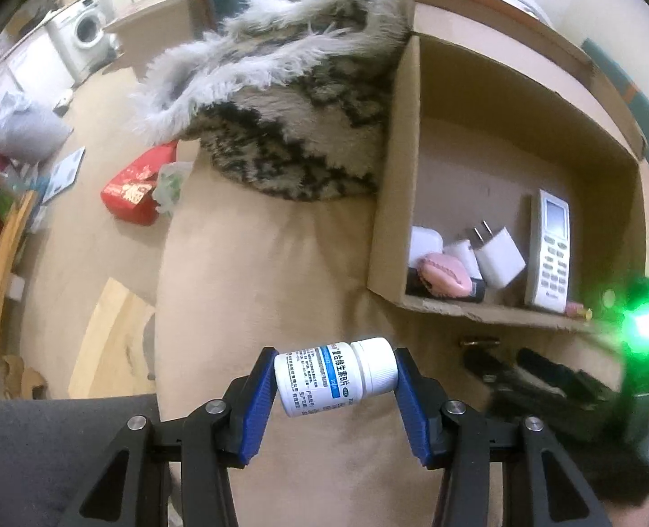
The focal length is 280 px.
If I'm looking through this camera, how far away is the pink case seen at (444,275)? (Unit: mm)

167

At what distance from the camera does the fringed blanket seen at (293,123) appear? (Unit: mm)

199

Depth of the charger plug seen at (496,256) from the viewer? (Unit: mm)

204

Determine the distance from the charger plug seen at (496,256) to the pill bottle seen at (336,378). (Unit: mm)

189

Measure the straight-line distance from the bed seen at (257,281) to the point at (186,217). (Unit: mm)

105

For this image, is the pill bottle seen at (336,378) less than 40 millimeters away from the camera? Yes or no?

No

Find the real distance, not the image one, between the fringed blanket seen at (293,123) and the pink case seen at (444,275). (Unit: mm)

159

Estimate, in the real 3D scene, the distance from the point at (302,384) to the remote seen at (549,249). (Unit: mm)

249

